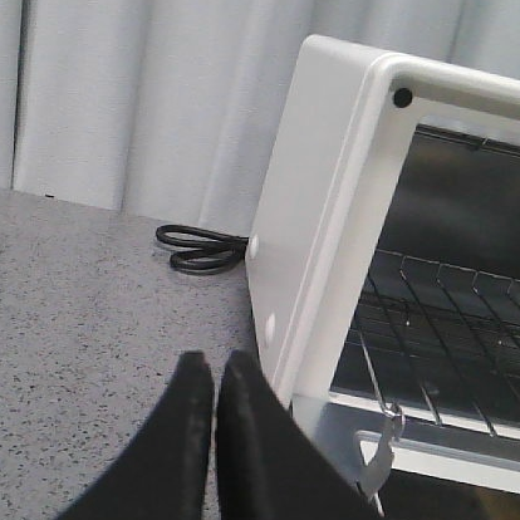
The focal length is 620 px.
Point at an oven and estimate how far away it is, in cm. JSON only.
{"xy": [440, 199], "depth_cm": 49.2}
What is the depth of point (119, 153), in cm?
60.4
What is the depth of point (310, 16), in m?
0.572
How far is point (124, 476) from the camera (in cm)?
7.2
